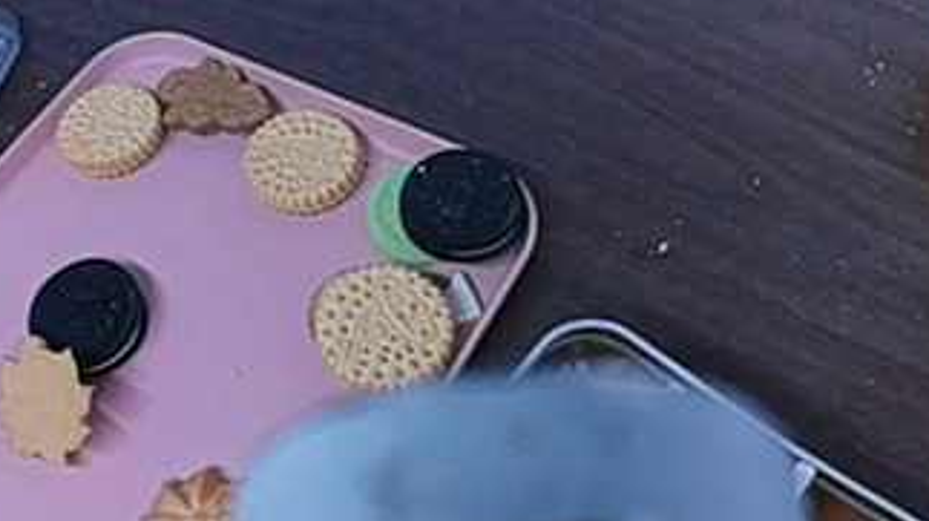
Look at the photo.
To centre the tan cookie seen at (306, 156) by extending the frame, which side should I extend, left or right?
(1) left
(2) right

(1) left

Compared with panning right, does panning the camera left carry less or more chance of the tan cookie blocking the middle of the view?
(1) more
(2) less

(1) more

